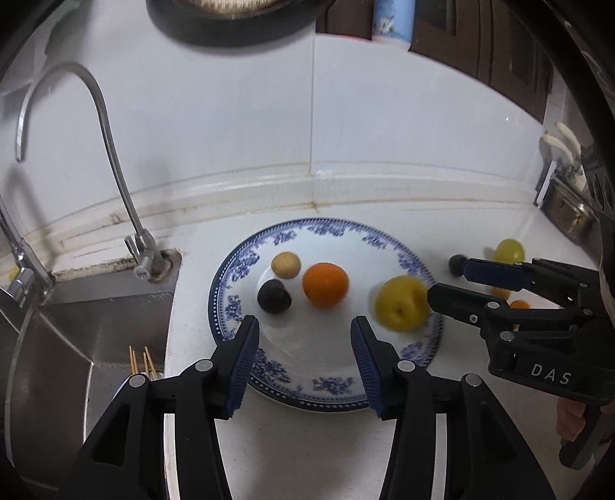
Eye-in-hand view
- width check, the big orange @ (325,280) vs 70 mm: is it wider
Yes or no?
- No.
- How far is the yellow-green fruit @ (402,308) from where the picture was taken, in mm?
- 167 mm.
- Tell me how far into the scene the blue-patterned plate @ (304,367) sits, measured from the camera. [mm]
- 168 mm.
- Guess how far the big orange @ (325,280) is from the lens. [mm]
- 191 mm.
